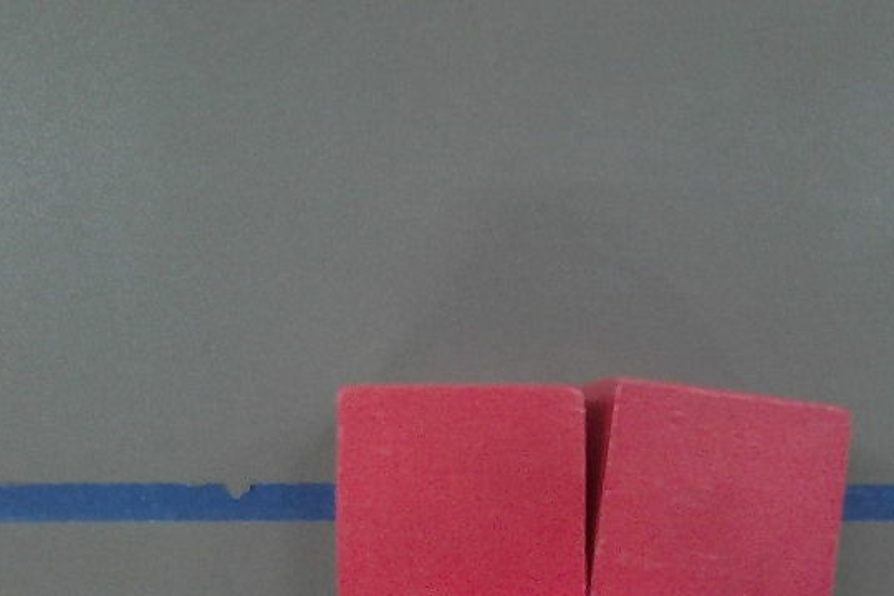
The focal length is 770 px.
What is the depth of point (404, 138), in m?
0.207
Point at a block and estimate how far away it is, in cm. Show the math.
Pixel: (716, 487)
Edge pixels: (591, 496), (840, 522)
Span in the image = √((840 − 591)² + (522 − 496)²) = 250 px
True span ≈ 5.4 cm
Depth = focal length × true span ÷ span in the image = 770 × 5.4 ÷ 250 = 16.6 cm
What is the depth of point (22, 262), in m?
0.199
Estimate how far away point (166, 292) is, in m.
0.202
